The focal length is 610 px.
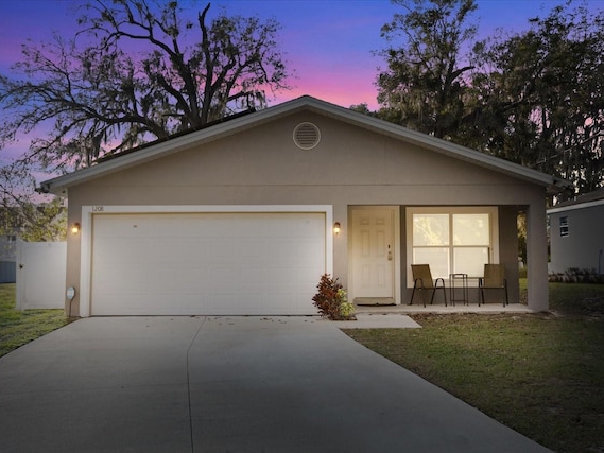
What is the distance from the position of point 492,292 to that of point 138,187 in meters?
8.30

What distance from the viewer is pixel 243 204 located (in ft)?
41.7

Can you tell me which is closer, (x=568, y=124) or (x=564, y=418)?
(x=564, y=418)

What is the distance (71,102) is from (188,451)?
74.0 ft

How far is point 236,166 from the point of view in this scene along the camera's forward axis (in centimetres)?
1279

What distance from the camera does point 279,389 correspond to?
20.9 feet

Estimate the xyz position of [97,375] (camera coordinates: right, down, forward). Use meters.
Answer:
(-2.40, 1.74, 7.17)

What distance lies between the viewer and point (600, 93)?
24.3 m

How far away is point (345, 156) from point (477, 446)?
29.2ft

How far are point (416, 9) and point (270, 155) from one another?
15559 millimetres

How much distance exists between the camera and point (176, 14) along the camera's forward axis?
2631cm

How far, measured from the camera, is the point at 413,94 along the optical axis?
24.2 metres

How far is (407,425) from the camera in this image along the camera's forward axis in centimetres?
505

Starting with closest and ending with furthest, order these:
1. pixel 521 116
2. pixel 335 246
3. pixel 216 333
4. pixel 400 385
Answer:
pixel 400 385, pixel 216 333, pixel 335 246, pixel 521 116

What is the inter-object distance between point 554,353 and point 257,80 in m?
21.3

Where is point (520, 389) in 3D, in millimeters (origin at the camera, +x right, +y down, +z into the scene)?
(2304, 1722, 6400)

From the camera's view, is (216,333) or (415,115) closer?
(216,333)

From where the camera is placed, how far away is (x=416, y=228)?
1429cm

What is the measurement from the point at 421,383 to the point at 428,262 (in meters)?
7.87

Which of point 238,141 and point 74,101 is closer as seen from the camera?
point 238,141

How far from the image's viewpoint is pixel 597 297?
54.7 ft

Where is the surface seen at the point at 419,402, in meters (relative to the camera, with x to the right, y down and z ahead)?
(1.12, 1.68, 5.79)

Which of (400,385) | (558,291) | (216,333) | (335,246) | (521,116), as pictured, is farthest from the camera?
(521,116)
